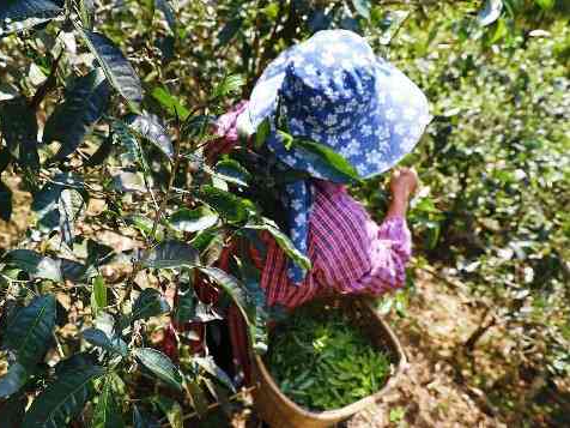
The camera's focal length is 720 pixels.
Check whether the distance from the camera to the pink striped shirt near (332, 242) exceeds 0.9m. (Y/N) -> Y
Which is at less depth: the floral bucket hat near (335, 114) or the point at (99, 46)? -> point at (99, 46)
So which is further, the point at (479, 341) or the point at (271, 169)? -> point at (479, 341)
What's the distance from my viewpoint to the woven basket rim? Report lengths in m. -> 1.61
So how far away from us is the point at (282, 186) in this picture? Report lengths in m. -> 1.41
